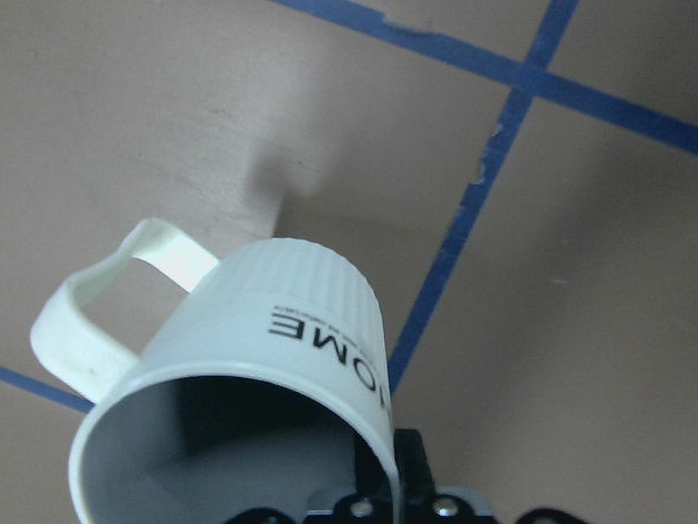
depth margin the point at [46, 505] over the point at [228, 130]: 9.1 centimetres.
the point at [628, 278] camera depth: 24.1 centimetres.
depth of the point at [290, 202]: 25.1 centimetres.
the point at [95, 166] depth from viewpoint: 25.8 centimetres.
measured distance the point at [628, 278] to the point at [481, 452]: 11.4 centimetres.
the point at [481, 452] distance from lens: 28.0 centimetres.
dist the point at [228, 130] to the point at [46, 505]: 26.8 centimetres.
